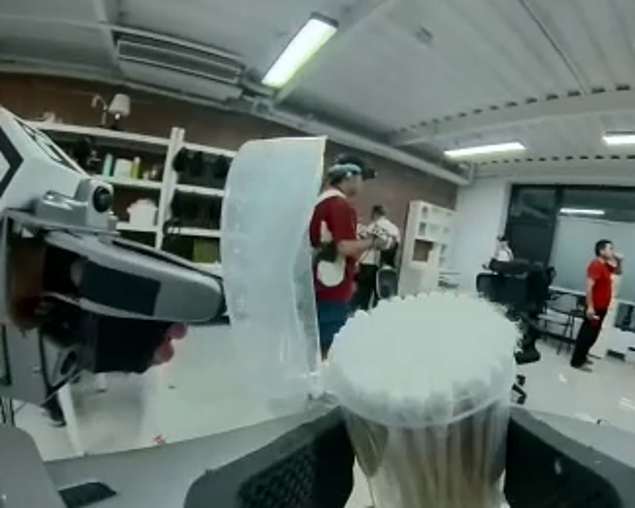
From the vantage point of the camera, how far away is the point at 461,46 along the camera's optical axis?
1.972 meters

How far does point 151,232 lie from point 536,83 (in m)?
4.067

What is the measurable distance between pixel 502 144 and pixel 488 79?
34.60 inches

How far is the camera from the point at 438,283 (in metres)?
4.905

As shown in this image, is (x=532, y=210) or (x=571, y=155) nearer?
(x=571, y=155)

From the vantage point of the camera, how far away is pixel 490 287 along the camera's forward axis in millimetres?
2265

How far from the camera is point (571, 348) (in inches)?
113.87

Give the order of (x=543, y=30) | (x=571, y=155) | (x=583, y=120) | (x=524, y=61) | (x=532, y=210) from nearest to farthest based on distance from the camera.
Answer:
(x=543, y=30), (x=524, y=61), (x=583, y=120), (x=571, y=155), (x=532, y=210)

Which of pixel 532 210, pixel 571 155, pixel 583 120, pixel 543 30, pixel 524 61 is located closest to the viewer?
pixel 543 30

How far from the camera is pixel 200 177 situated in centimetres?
324.5

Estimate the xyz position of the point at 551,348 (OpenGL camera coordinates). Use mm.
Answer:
(3003, -1281, -2949)

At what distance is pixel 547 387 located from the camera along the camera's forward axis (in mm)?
1983

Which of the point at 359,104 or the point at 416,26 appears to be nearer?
the point at 416,26

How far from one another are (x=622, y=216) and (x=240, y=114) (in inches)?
216.10

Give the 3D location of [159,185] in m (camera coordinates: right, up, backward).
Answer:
(-1.634, 0.685, -3.081)

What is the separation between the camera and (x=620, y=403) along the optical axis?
146.1 cm

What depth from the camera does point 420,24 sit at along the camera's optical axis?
1893 mm

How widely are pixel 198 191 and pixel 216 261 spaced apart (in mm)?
789

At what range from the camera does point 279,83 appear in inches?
107.10

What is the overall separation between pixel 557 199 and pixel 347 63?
3.820 meters

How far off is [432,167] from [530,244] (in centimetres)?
216.7

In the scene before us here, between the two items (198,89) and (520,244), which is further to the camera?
(520,244)

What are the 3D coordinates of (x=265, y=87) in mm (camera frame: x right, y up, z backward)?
(-723, 1990, -3514)
